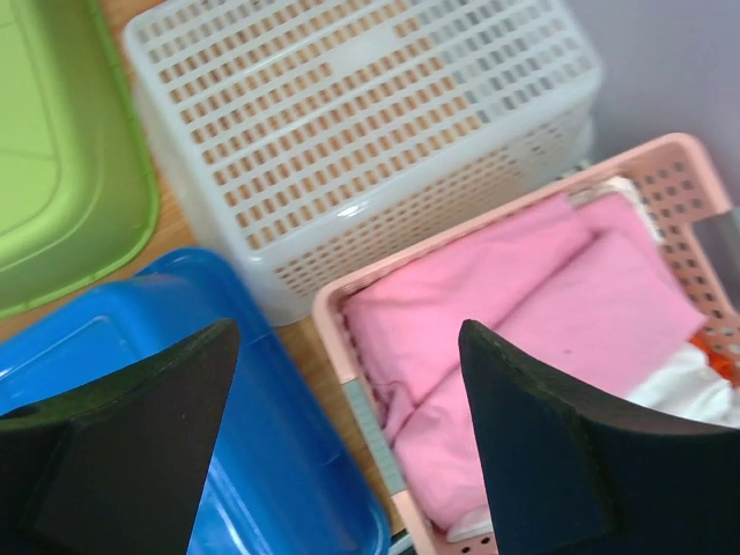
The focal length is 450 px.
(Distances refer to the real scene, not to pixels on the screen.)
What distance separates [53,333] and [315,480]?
0.631 ft

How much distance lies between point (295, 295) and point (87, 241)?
16.2 centimetres

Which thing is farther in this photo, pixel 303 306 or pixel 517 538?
pixel 303 306

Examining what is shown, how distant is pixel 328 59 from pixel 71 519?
0.29m

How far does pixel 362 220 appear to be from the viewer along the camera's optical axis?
29.7 cm

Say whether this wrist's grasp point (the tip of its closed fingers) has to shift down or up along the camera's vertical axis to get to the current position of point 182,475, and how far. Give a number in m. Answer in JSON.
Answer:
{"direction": "down", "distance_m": 0.029}

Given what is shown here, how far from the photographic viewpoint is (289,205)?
28.9cm

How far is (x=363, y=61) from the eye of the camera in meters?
0.30

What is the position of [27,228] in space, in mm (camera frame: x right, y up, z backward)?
(-236, 32, -309)

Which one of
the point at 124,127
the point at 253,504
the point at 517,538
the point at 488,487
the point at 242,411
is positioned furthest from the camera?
the point at 124,127

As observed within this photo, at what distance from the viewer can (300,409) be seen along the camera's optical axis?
14.26 inches

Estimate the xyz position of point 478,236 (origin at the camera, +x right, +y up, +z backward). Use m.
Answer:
(0.081, 0.028, -0.329)

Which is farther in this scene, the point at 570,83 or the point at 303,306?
the point at 303,306

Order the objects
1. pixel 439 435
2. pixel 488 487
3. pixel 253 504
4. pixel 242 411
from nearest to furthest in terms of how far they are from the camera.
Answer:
1. pixel 488 487
2. pixel 253 504
3. pixel 242 411
4. pixel 439 435

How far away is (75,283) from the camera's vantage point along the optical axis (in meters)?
0.38

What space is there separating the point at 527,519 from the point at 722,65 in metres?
0.33

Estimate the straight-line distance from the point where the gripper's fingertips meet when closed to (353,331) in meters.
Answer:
0.20

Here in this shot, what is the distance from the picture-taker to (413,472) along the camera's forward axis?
0.30 metres

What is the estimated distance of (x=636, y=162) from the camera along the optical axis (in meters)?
0.33

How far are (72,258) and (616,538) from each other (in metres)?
0.39

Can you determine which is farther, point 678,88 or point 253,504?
point 678,88

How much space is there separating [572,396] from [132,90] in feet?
1.45

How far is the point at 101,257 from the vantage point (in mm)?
367

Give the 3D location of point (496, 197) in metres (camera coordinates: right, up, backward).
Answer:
(0.108, 0.064, -0.373)

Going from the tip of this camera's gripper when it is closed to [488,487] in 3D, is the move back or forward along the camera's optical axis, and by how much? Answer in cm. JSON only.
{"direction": "back", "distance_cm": 2.8}

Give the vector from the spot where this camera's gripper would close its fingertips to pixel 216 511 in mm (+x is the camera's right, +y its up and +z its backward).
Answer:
(-76, -110, -95)

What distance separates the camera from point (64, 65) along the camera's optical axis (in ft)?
1.09
